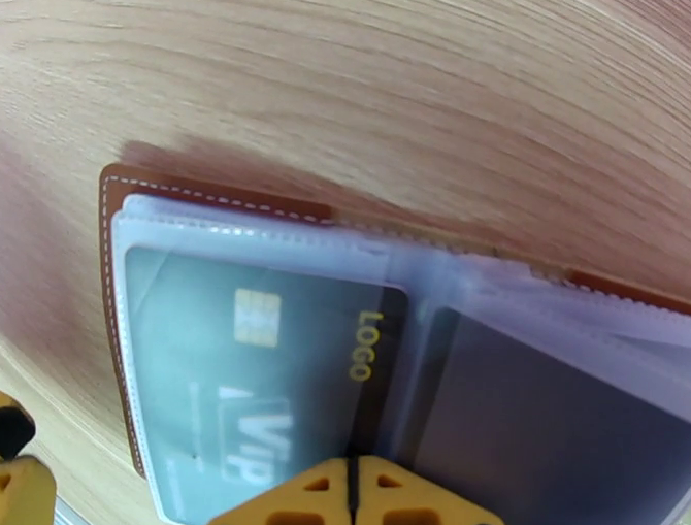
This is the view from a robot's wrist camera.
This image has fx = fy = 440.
(1) Pixel (499,363) — depth?
(A) 6.7 cm
(B) 1.5 cm
(C) 3.2 cm
(D) 14.0 cm
Solution: A
(2) How far is pixel (499,363) from the dark VIP card @ (262,368)?
(A) 2.9 cm
(B) 4.4 cm
Solution: B
(3) Measure pixel (604,182) to pixel (690,207), straight line. I need it in centimeters.
Solution: 2.0 cm.
(4) Could you estimate how far the dark VIP card @ (262,368) is from the camera?
(A) 8.2 cm
(B) 3.9 cm
Solution: A
(5) From where this photo was taken, how far away is pixel (690,207)?
(A) 9.2 cm
(B) 6.0 cm
Solution: B
(6) What's nearer the camera in this picture, pixel (386,35) or pixel (172,492)?
(A) pixel (386,35)
(B) pixel (172,492)
Solution: A
(7) Is pixel (436,315) more distant from the camera than 3 cm?
(A) Yes
(B) No
Solution: A
